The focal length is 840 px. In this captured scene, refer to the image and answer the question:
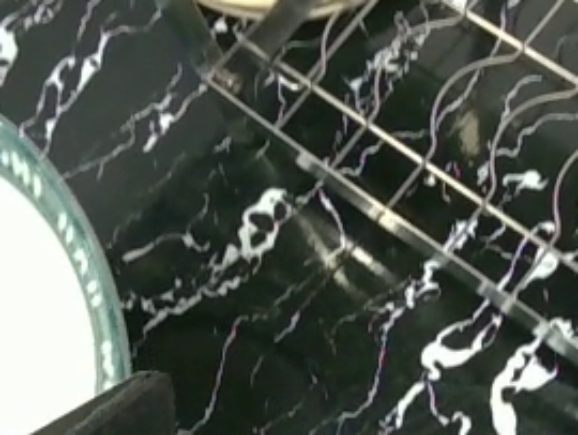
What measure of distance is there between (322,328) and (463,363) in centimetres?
7.8

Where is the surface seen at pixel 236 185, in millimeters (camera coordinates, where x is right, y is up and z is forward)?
(-29, 18, 498)

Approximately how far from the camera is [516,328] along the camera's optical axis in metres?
0.425

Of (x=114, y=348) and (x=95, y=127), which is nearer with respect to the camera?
(x=114, y=348)

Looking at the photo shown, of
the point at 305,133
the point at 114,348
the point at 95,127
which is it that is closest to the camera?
the point at 114,348

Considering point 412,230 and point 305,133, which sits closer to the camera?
point 412,230

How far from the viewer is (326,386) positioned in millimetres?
440

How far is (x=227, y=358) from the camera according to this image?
0.459 meters

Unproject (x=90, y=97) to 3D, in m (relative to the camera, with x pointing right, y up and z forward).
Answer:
(-0.119, 0.072, 0.545)

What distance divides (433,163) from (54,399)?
9.50 inches

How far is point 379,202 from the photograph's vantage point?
0.472 meters

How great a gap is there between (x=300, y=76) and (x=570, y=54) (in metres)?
0.159

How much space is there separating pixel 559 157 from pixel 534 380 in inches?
4.99

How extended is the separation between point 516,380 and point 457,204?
0.104 meters

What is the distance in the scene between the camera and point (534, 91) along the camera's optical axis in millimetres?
473

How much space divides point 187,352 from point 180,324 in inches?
0.65

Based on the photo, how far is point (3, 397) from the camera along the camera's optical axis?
35.4cm

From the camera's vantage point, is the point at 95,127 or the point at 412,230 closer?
the point at 412,230

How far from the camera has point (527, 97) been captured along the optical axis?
473 millimetres

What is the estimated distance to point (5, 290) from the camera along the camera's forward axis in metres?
0.346

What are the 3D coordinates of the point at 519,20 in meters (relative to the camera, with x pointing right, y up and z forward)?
(0.137, 0.117, 0.493)

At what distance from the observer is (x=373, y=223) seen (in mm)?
468

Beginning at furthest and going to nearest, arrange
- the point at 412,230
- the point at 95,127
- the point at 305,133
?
the point at 95,127 → the point at 305,133 → the point at 412,230
